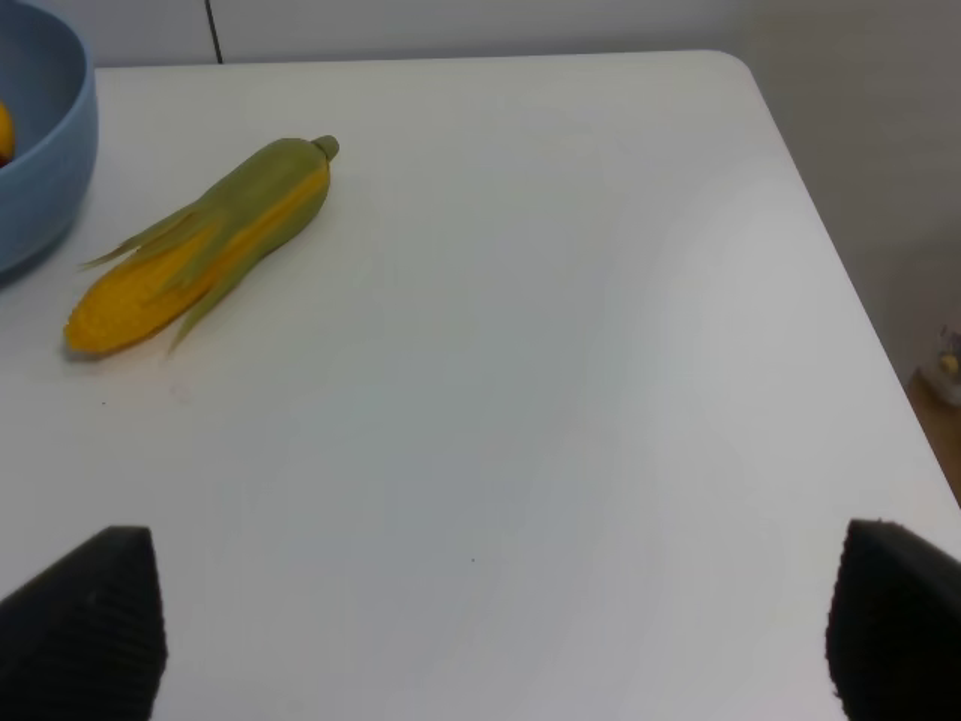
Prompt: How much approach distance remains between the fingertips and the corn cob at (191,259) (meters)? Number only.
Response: 0.368

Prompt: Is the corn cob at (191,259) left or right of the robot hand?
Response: left

